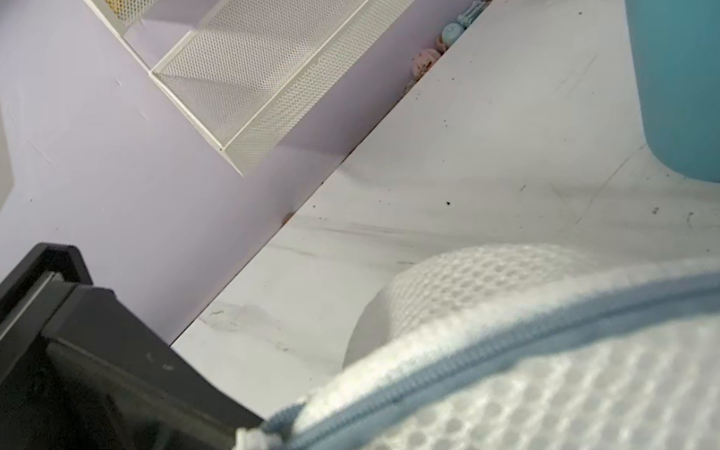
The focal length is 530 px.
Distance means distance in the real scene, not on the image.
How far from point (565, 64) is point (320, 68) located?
0.253 meters

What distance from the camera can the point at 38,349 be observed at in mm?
124

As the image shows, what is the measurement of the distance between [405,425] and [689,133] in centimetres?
39.1

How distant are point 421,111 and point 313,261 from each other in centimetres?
20.3

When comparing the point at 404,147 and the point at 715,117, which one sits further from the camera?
the point at 404,147

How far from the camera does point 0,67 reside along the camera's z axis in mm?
427

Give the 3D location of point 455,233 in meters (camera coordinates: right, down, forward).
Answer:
(0.079, 0.005, 0.517)

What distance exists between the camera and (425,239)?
0.529 m

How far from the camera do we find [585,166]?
49.6cm

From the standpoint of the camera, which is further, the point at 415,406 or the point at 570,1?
the point at 570,1

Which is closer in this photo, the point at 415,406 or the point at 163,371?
the point at 415,406

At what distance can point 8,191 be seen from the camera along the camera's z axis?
0.301 feet

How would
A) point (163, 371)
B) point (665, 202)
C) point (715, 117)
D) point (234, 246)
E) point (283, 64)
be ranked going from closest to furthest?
point (163, 371) < point (715, 117) < point (665, 202) < point (283, 64) < point (234, 246)

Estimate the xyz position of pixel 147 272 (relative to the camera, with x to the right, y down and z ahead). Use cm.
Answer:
(-25.8, 5.3, 60.4)

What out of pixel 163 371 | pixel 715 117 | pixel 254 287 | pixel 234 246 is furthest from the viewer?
pixel 234 246

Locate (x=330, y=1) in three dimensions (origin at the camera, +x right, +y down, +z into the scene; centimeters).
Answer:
(-3.4, -22.2, 55.4)

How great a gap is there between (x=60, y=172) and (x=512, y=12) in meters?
0.537

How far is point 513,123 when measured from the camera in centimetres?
55.8

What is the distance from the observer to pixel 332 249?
0.577 metres

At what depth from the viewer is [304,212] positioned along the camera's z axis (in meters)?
0.632

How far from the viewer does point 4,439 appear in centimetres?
11.4

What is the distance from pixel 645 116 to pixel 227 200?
0.412m

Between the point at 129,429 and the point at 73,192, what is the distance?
1.493 ft
